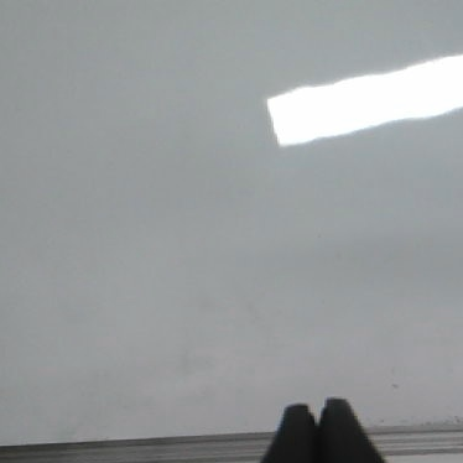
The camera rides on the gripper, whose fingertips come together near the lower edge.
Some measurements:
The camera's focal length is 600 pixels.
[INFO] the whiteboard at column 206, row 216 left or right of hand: Left
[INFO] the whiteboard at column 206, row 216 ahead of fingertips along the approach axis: 17.4 centimeters
